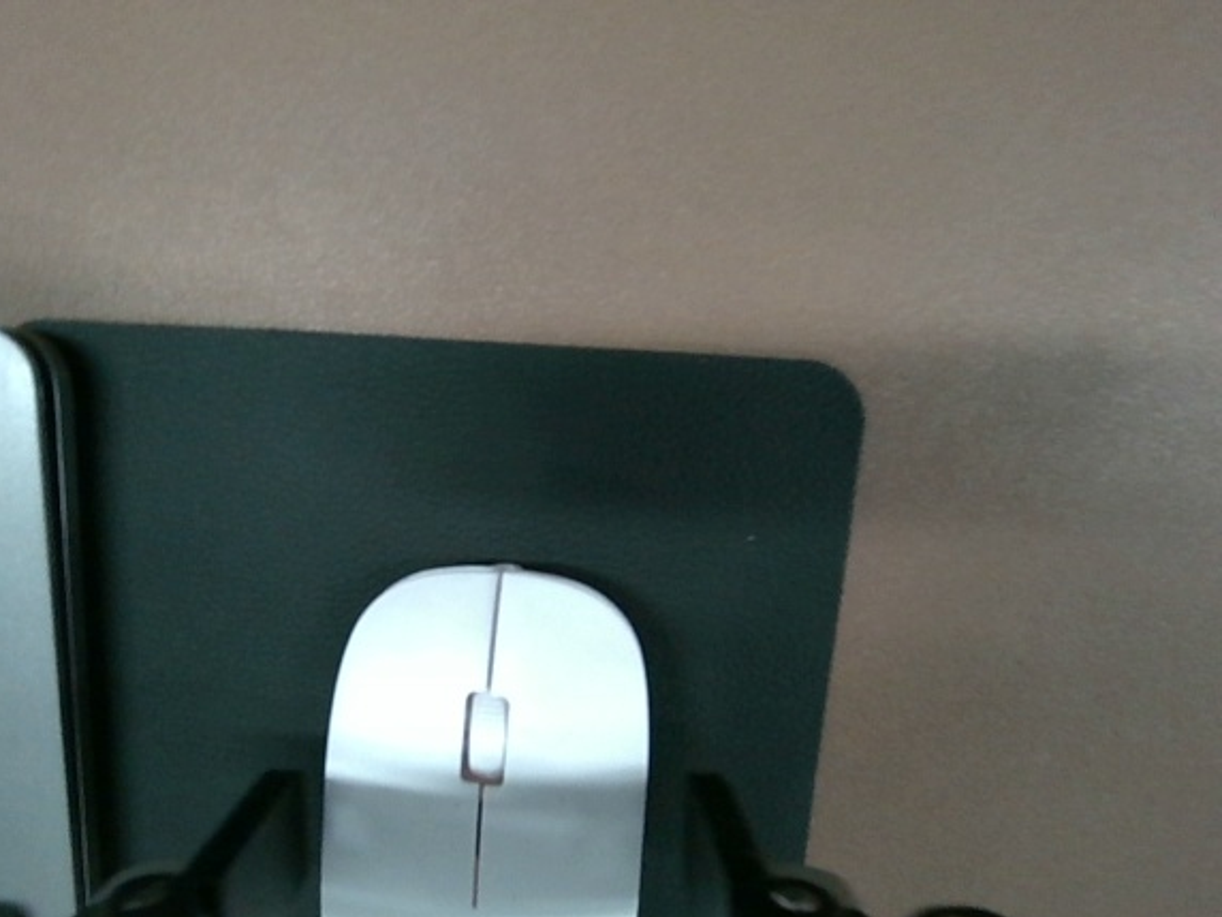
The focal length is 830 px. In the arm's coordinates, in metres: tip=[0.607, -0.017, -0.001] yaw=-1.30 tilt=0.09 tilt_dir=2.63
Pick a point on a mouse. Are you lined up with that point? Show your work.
Mouse: at (488, 779)
Spot straight below the gripper: (493, 835)
Error right in the picture ~ 0.002 m
Error up in the picture ~ 0.018 m
Picture right, in the arm's axes = (cos(yaw), sin(yaw)) = (cos(-1.30), sin(-1.30)) = (0.267, -0.964)
Picture up, in the arm's axes = (-sin(yaw), cos(yaw)) = (0.964, 0.267)
Move = error right * picture right + error up * picture up = 0.002 * (0.267, -0.964) + 0.018 * (0.964, 0.267) = (0.018, 0.003) m
Goal = tip + move = (0.607, -0.017) + (0.018, 0.003) = (0.625, -0.014) m
Length of the move = sqrt(0.018**2 + 0.003**2) = 0.018 m
Lined up (within 0.02 m)? 0.018 < 0.02, so yes
